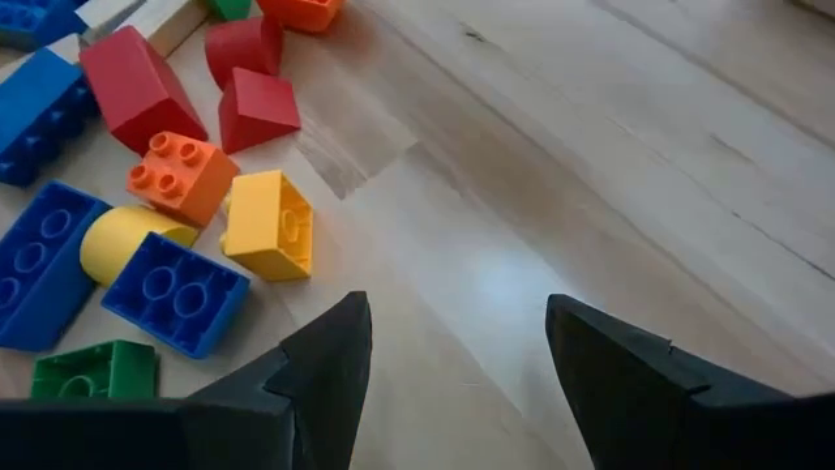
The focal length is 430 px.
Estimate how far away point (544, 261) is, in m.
0.160
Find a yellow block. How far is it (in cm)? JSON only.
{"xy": [268, 226], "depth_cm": 14.8}
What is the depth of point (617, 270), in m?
0.154
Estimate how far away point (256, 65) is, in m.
0.207
